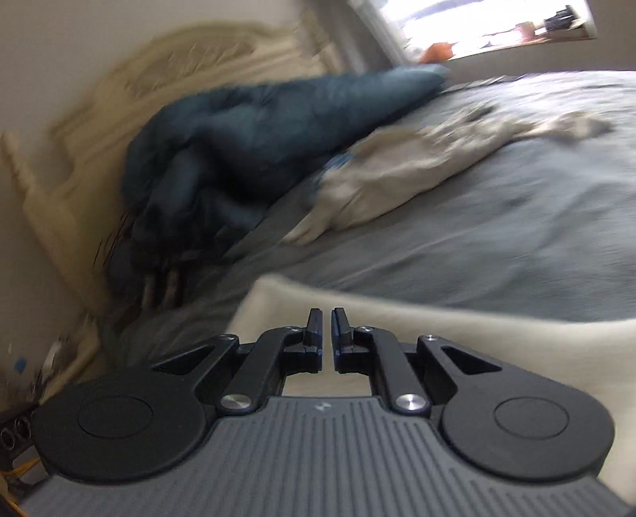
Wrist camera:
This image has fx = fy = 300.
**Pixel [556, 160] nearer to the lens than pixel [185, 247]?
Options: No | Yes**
Yes

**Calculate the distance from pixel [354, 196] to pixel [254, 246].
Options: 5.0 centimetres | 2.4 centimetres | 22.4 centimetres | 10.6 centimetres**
22.4 centimetres

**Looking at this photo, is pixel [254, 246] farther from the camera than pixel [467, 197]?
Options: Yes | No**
Yes

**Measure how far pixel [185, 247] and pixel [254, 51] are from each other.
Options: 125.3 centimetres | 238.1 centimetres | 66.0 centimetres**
125.3 centimetres

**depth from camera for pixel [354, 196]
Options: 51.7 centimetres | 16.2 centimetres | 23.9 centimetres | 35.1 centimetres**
51.7 centimetres

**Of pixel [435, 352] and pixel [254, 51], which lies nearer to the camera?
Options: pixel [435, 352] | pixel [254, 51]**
pixel [435, 352]

